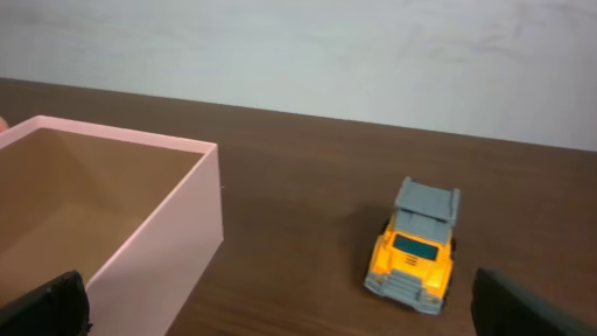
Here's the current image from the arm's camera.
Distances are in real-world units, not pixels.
Between the spot at pixel (449, 233) and the spot at pixel (513, 114), what's the distance? Use a full sentence.
The straight-line distance between the spot at pixel (449, 233) and the spot at pixel (513, 114) is 38.3 centimetres.
I'd like the distance from the camera to the spot at pixel (18, 9). Use a full sentence.
The camera sees the spot at pixel (18, 9) at a depth of 65.4 centimetres.
Depth check: which is nearer the camera, the spot at pixel (295, 82) or the spot at pixel (449, 233)? Use a full sentence.
Comparing the spot at pixel (295, 82) and the spot at pixel (449, 233), the smaller distance from the camera belongs to the spot at pixel (449, 233).
Quick one: depth of the spot at pixel (513, 114)? Use a full sentence.
In this image, the depth of the spot at pixel (513, 114) is roughly 58.6 centimetres.
From this vantage point, how far off is the spot at pixel (216, 289)? Use a full sentence.
The distance between the lens and the spot at pixel (216, 289) is 31.1 centimetres.
How far from the camera would you say the spot at pixel (554, 39) is? Use a full sentence.
From the lens, the spot at pixel (554, 39) is about 53.0 centimetres away.
Where along the depth axis is the spot at pixel (145, 32), counting from the camera? Use a full sentence.
Looking through the camera, the spot at pixel (145, 32) is about 63.0 centimetres away.
What distance separates the spot at pixel (145, 32) from the spot at pixel (18, 9)? Use a full sentence.
The 3D distance between the spot at pixel (145, 32) and the spot at pixel (18, 9) comes to 26.6 centimetres.
